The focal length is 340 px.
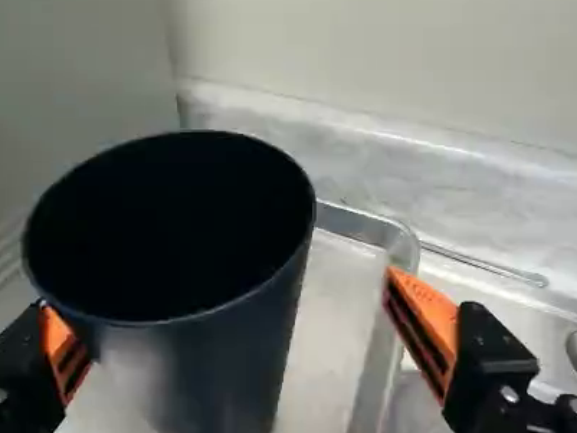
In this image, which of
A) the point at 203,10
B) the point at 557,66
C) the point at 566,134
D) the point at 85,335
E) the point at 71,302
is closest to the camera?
the point at 85,335

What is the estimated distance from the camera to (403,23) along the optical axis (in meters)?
0.26

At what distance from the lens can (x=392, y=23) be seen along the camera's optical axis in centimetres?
26.4

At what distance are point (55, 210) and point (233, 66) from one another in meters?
0.27

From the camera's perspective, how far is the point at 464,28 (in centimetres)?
25.2

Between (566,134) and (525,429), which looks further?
(566,134)

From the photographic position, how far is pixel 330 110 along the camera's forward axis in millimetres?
319

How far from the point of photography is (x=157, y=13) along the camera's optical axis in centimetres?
24.0

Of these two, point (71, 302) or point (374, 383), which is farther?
point (374, 383)

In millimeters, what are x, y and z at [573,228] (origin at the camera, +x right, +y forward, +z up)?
(220, 290, -8)

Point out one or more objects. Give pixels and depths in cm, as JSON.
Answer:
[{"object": "tray", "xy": [360, 417], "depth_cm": 21.3}, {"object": "cup", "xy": [225, 374], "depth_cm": 10.2}]

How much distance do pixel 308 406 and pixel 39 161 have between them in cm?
22.1

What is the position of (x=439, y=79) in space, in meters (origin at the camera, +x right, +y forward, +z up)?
(0.118, 0.279, 0.108)

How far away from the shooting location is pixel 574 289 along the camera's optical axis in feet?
1.00

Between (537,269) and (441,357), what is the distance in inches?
9.27

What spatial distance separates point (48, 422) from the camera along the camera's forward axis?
0.11 m

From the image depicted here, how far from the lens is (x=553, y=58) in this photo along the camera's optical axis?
0.811ft

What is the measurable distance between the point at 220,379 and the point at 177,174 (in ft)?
0.27
